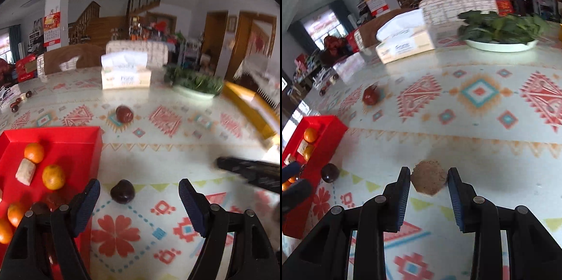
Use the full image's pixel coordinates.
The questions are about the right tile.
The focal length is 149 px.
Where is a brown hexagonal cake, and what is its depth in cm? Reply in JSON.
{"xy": [428, 180], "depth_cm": 11.0}
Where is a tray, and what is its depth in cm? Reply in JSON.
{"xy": [333, 125], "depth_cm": 21.0}
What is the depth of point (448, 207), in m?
0.114
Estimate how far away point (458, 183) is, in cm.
9.4
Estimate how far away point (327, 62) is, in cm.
262.1
